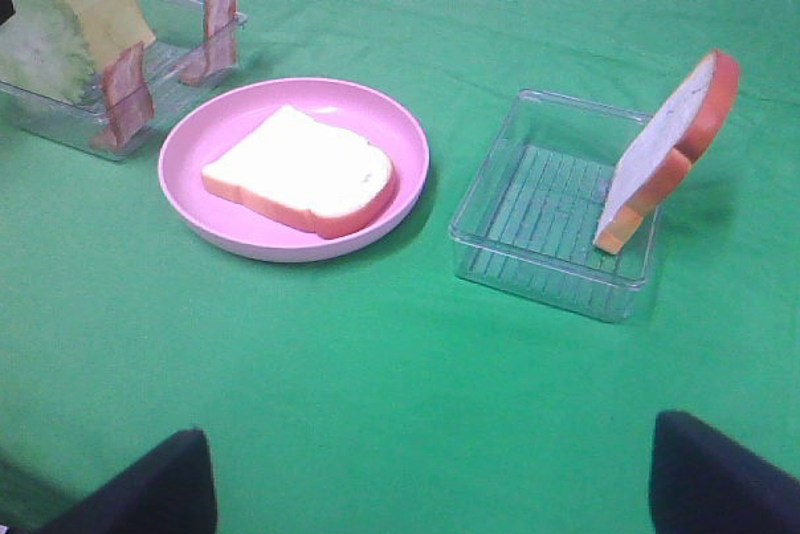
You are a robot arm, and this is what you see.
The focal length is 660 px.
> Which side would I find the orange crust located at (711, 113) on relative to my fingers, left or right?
Relative to the gripper, the orange crust located at (711, 113) is on the right.
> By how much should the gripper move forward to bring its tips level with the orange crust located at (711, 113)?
Along the tool axis, the orange crust located at (711, 113) sits beyond the tool tip by 12.5in.
